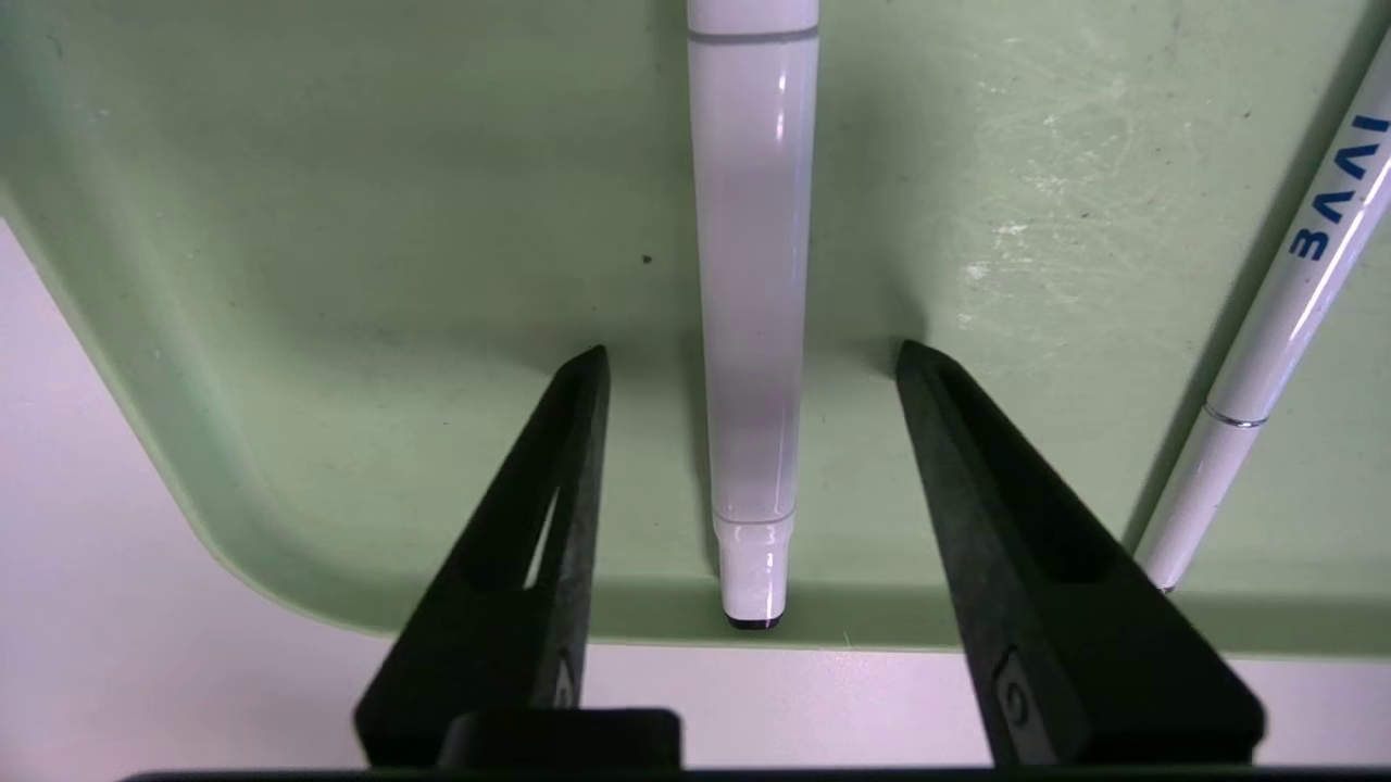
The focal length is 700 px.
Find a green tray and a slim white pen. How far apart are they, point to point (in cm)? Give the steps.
Green tray: pixel (345, 197), depth ≈ 10.2 cm
Slim white pen: pixel (1344, 202), depth ≈ 9.6 cm
Offset in the image plane ≈ 14.1 cm
Depth offset = 10.2 - 9.6 = 0.6 cm
Straight-line distance = √(offset in the image plane² + depth offset²) = √(14.1² + 0.6²) = 14.1 cm
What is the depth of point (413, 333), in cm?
11.6
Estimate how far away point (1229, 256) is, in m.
0.10
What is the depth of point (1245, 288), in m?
0.11
